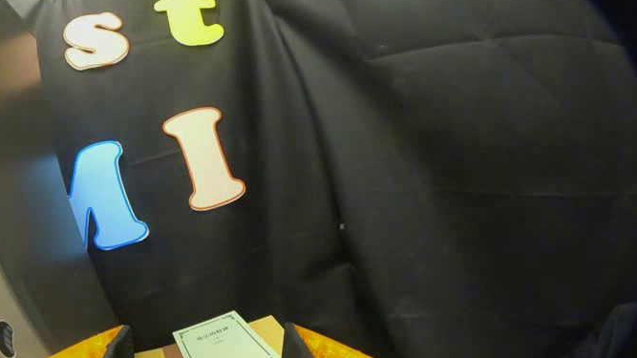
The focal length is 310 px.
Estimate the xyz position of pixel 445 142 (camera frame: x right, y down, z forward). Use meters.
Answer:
(0.255, -0.082, 0.560)

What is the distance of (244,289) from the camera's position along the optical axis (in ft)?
2.182

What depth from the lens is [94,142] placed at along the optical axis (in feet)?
1.632

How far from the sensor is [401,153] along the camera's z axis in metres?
0.614

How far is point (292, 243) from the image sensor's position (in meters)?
0.708

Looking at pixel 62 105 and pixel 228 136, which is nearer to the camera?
pixel 62 105

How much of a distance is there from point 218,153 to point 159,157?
139mm

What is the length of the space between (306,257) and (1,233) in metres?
0.629

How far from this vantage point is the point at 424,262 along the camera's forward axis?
59.9 cm

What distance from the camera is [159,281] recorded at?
0.547m

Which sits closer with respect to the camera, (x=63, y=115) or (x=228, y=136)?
(x=63, y=115)

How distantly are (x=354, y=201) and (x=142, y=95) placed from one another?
0.548 meters

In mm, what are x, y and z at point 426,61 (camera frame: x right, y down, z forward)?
(239, -262, 553)

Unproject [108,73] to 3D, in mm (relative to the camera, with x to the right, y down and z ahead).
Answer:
(-442, -290, 531)

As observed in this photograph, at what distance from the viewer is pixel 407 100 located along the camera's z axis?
0.591m

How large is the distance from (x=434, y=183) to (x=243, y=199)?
1.420 feet

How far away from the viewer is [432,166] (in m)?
0.582

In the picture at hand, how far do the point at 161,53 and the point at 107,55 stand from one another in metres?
0.138

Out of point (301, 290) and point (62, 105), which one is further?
point (301, 290)

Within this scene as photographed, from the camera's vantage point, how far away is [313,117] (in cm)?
73.0

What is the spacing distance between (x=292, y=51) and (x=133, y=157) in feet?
1.629
